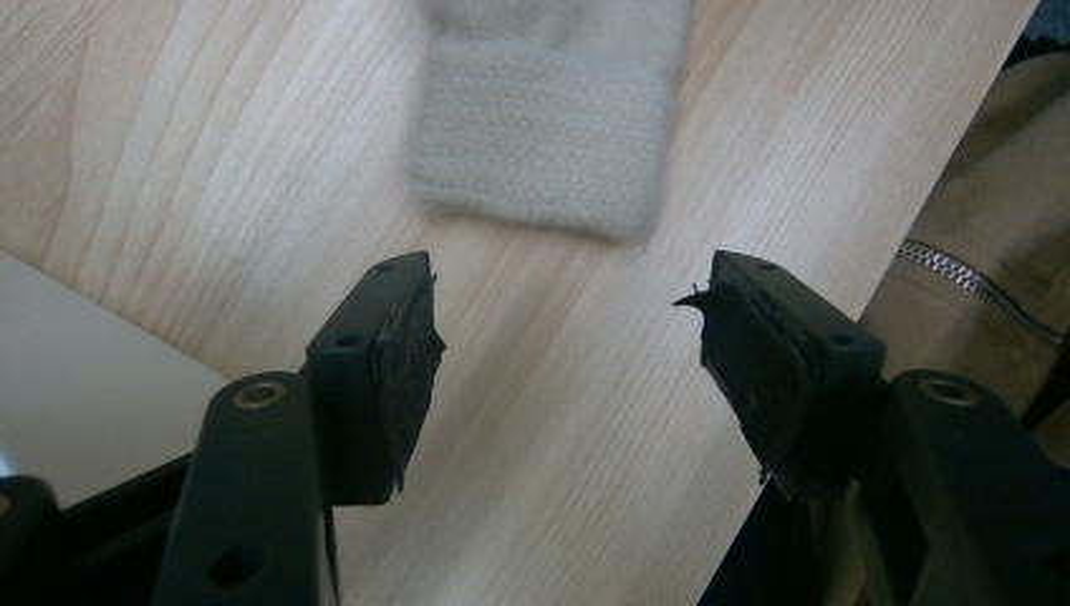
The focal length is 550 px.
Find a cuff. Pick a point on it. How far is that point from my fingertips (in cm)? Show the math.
Where the fingertips would meet: at (559, 279), depth ≈ 10.8 cm
Cuff: at (546, 140), depth ≈ 16.2 cm
Ahead = object depth - fingertip depth = 16.2 - 10.8 = 5.4 cm
Right of the fingertips ≈ -0.1 cm
Down from the fingertips ≈ -4.3 cm
Total distance = √(ahead² + right² + down²) = √(5.4² + (-0.1)² + (-4.3)²) = 6.9 cm
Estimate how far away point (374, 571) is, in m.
0.169
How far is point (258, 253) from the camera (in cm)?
17.2
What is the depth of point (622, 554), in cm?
17.3
